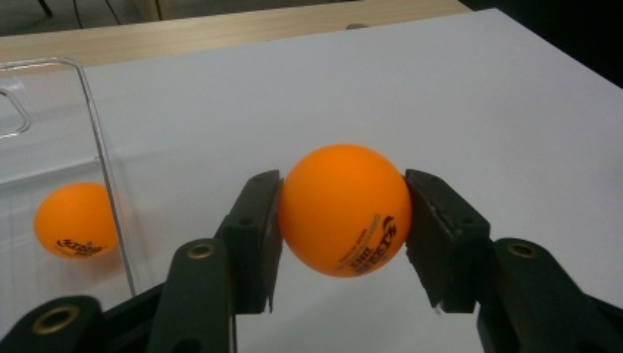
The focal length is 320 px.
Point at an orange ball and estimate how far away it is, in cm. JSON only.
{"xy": [344, 200], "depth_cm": 6.9}
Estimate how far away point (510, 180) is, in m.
0.277
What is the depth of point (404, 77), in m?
0.346
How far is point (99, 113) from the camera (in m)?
0.244
